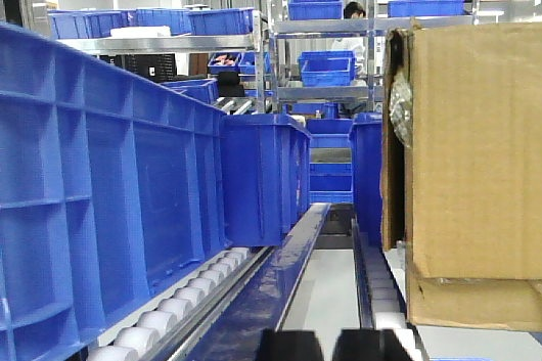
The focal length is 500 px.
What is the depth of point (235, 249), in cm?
65.7
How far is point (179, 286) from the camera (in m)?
0.468
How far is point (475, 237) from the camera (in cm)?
32.3
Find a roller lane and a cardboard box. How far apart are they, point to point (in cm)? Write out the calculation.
Roller lane: at (154, 339), depth ≈ 34.0 cm
Cardboard box: at (522, 165), depth ≈ 31.4 cm
Offset in the image plane ≈ 26.1 cm
Depth offset = 34.0 - 31.4 = 2.6 cm
Straight-line distance = sqrt(offset in the image plane^2 + depth offset^2) = sqrt(26.1^2 + 2.6^2) = 26.2 cm
